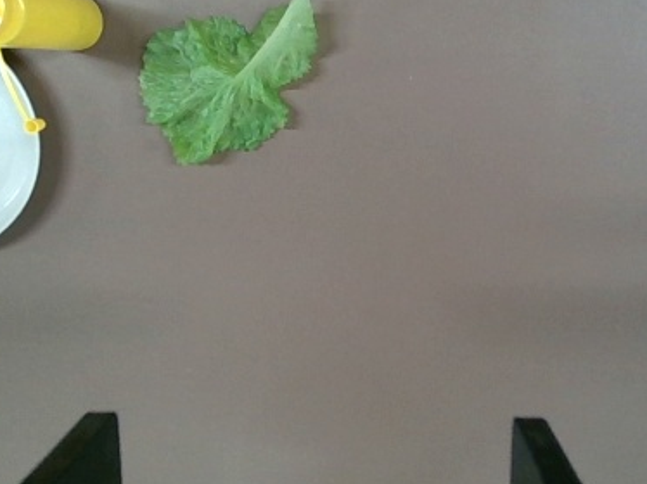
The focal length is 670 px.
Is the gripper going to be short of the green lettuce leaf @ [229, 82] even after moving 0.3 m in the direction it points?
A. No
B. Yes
B
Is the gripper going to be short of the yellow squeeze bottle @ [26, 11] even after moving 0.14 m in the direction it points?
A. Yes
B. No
A
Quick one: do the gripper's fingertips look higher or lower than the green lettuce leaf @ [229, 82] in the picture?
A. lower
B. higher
A
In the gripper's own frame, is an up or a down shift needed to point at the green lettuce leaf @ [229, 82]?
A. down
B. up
B
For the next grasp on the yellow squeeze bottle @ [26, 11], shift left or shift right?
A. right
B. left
B
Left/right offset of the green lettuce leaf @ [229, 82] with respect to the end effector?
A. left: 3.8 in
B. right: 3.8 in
A
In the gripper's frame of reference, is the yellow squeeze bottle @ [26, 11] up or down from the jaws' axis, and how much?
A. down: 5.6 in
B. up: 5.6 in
B
